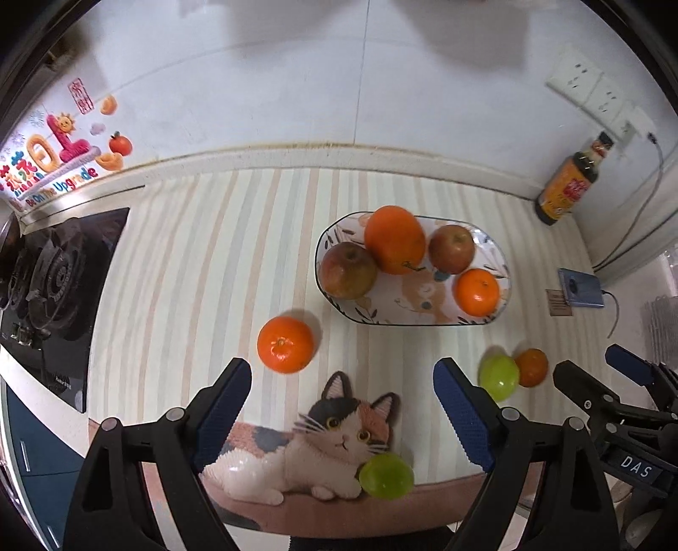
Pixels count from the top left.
4 in of clearance, enough for the mandarin @ (x=286, y=344)? Write 1 for yes and 0 for no.
1
Quick one: the mandarin @ (x=286, y=344) or the striped mat @ (x=204, y=254), which is farther out from the camera?
striped mat
